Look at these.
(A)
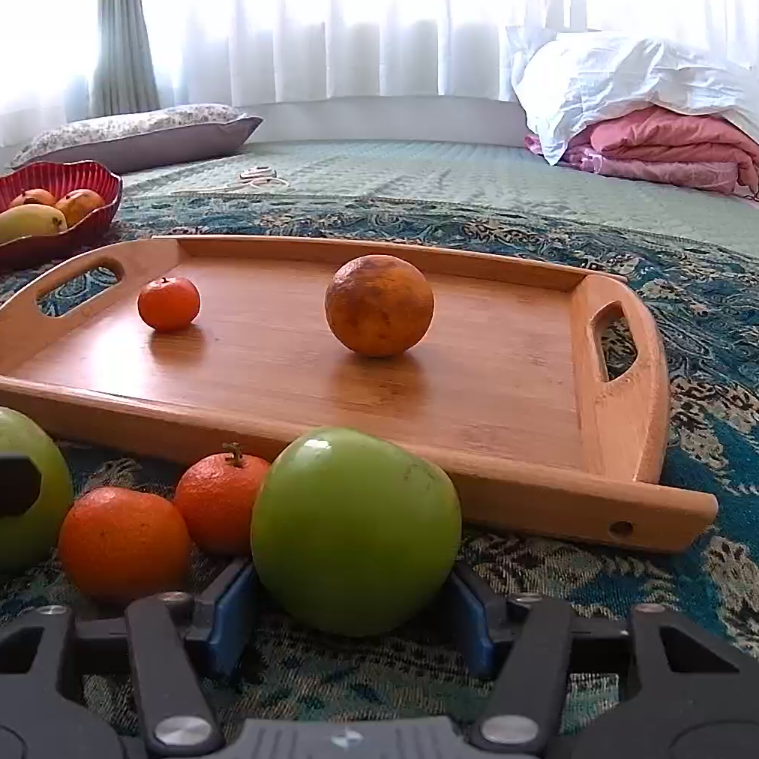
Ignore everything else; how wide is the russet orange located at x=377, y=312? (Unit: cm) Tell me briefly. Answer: Probably around 5.2 centimeters.
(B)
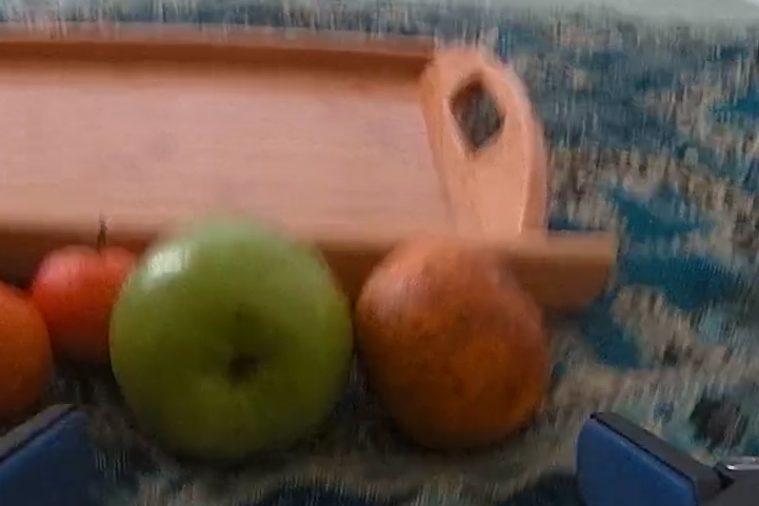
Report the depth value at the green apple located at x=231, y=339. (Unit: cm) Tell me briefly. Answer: Estimated at 16.3 centimeters.
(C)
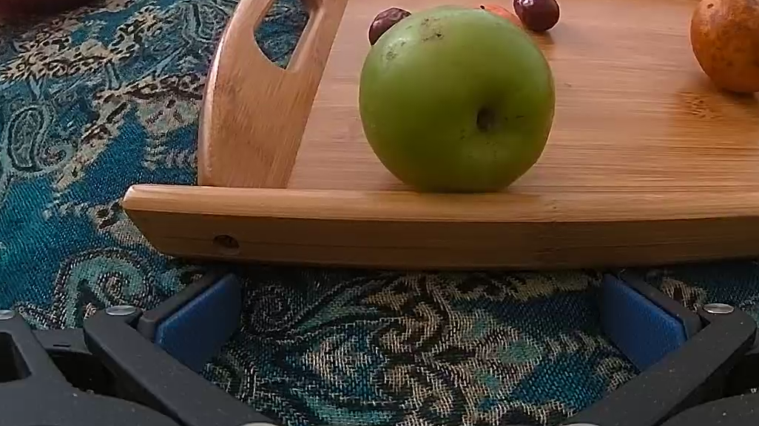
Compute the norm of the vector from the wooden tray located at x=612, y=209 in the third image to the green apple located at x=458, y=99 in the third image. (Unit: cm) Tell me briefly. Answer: roughly 5.1 centimeters
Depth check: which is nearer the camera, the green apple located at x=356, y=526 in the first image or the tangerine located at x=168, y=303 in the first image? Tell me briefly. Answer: Should be the green apple.
